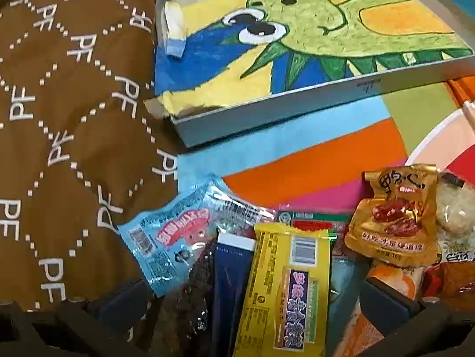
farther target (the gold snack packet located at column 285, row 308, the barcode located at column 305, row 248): the barcode
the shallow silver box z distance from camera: 10 inches
